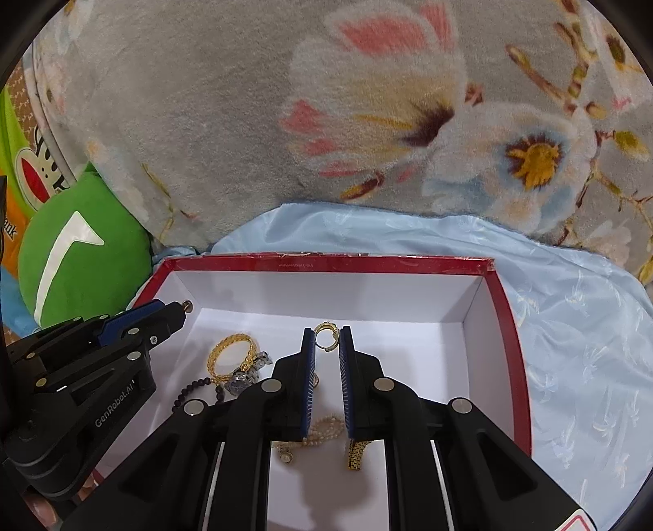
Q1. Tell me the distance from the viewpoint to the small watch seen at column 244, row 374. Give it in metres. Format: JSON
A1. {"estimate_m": 0.219}

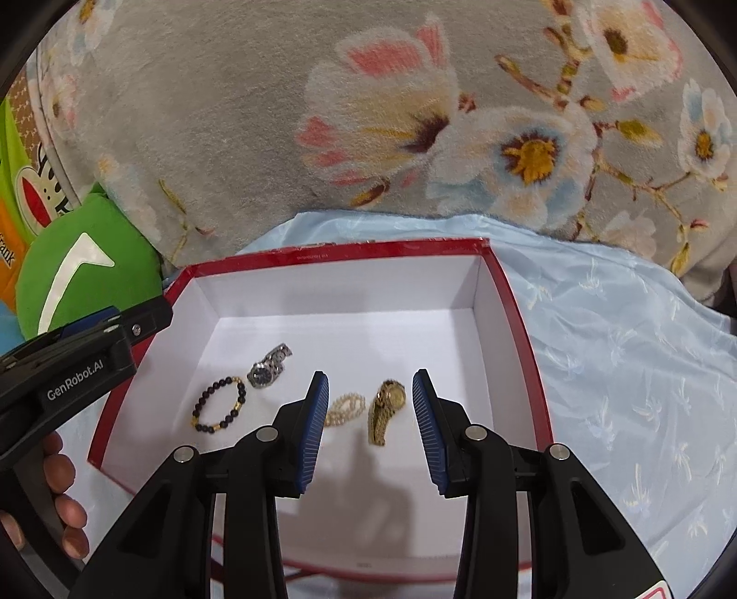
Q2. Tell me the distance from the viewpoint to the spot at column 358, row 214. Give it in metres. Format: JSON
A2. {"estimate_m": 0.345}

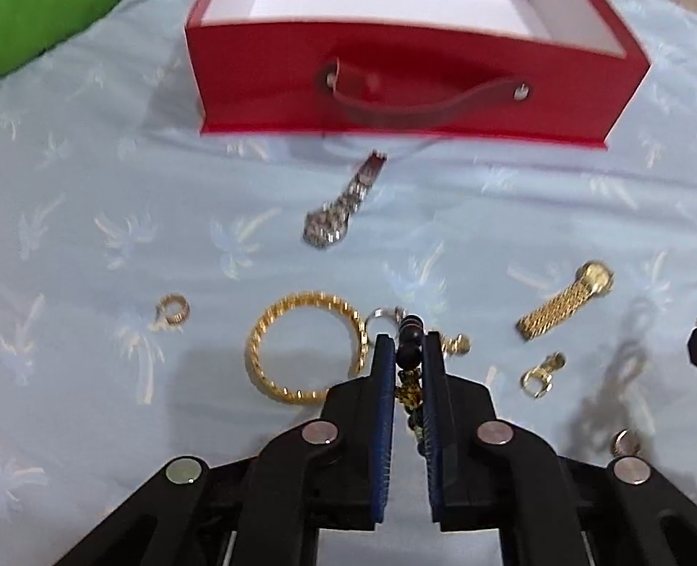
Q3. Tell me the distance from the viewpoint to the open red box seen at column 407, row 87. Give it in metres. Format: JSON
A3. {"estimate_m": 0.271}

